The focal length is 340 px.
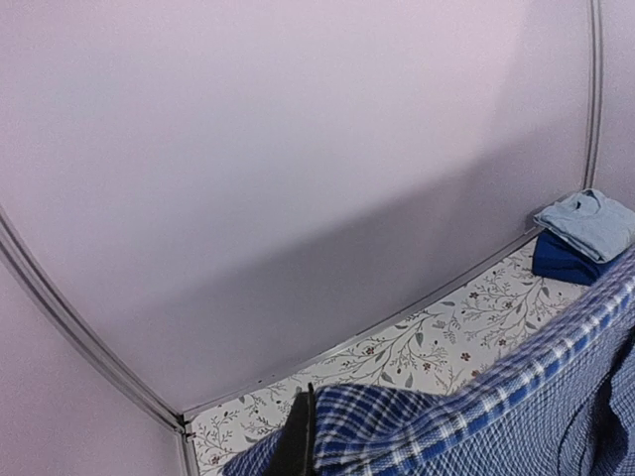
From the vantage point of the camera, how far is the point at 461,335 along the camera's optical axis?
55.6 centimetres

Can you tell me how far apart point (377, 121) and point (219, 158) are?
0.221 meters

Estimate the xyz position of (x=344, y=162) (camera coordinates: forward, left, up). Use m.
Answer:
(0.462, -0.042, 0.099)

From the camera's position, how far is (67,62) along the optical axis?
275 mm

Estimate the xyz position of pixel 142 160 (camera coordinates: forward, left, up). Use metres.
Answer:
(0.361, 0.205, 0.087)

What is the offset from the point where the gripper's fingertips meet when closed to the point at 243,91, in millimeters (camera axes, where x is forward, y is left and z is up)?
(277, 84, 219)

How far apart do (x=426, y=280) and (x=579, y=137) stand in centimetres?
57.1

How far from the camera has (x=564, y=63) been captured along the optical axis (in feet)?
1.749

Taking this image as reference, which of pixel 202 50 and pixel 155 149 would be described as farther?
pixel 155 149

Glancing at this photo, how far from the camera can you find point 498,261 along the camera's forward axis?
0.669 meters

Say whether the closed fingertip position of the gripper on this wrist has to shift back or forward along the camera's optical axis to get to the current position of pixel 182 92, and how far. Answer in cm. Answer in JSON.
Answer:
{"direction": "forward", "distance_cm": 25.1}

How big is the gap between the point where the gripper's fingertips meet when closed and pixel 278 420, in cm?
50.6

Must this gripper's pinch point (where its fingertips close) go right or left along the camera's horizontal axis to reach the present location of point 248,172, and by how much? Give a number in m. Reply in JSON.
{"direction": "left", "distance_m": 0.084}

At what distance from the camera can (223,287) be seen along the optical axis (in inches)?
18.95

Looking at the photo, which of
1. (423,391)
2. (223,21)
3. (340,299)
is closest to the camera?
(223,21)

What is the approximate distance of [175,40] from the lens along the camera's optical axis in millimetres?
313

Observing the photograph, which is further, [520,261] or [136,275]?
[520,261]

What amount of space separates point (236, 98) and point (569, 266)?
672 millimetres

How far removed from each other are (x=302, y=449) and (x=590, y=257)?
28.39 inches

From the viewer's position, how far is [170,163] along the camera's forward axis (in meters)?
0.377

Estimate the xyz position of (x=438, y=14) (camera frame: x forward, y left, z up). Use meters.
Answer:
(0.402, -0.181, 0.321)

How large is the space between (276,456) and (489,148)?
625 millimetres

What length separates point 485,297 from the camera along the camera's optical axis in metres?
0.605

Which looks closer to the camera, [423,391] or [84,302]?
[84,302]

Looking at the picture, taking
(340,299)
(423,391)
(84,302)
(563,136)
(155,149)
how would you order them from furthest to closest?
1. (563,136)
2. (340,299)
3. (423,391)
4. (84,302)
5. (155,149)

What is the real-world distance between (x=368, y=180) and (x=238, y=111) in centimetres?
21.4

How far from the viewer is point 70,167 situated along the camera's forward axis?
327 mm
